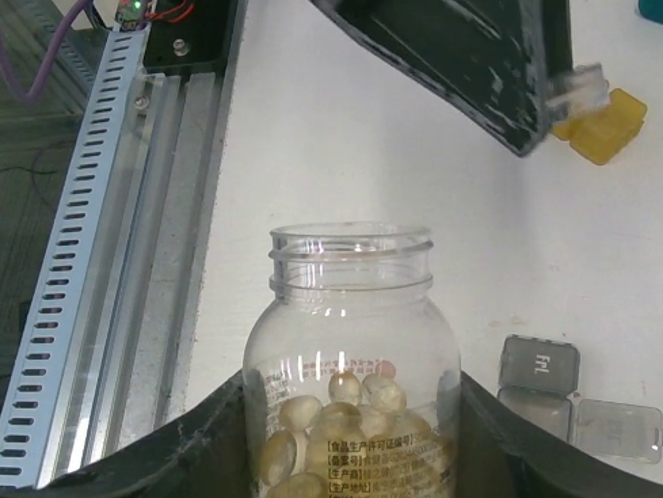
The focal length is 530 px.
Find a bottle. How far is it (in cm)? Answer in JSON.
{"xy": [353, 357], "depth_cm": 10.5}
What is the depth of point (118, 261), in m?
0.374
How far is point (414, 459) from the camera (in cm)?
10.7
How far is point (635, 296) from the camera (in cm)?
30.8
